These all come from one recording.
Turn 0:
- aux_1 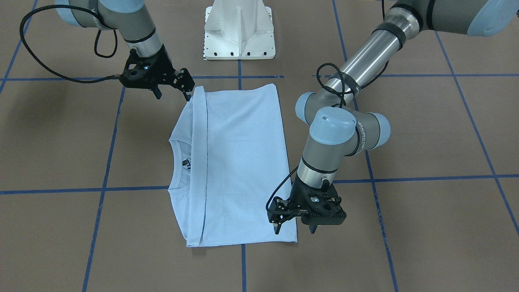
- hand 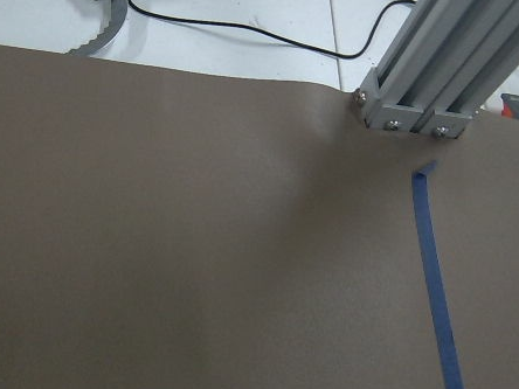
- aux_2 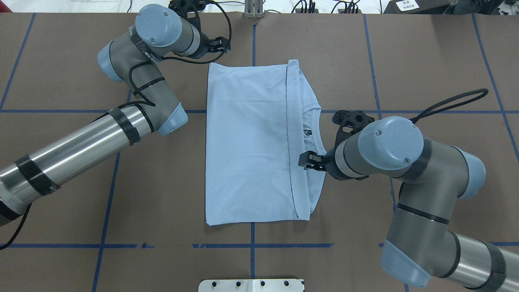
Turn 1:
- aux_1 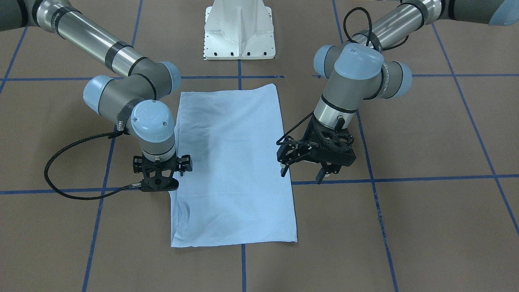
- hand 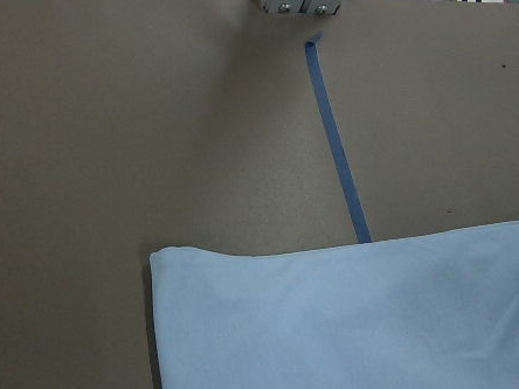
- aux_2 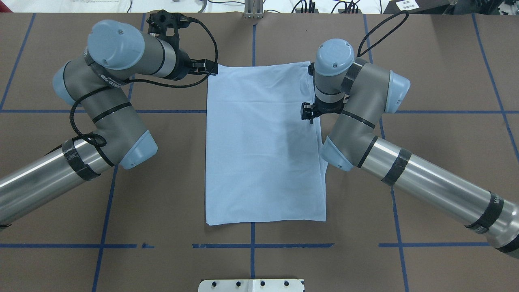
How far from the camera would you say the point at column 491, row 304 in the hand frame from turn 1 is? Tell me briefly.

37.4 cm from the camera.

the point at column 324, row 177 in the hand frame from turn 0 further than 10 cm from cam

yes

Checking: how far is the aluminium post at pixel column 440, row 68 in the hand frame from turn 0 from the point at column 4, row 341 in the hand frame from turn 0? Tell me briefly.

Around 26.4 cm, point to point.

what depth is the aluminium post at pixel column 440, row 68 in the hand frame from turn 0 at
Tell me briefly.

Maybe 30.9 cm.

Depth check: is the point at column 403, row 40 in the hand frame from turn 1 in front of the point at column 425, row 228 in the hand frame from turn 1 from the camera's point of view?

no

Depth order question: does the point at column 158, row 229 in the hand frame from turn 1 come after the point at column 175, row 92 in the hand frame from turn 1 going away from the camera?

no

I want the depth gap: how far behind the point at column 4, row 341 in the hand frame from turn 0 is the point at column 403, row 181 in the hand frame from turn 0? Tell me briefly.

The gap is 10.1 cm.

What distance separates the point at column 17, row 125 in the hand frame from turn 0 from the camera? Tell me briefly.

Depth: 29.4 cm.

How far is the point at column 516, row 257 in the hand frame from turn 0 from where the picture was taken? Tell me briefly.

Looks like 33.0 cm.

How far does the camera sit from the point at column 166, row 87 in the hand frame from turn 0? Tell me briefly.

I'd estimate 33.2 cm.

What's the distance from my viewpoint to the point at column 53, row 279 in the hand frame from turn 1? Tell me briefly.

It's roughly 30.8 cm from the lens.

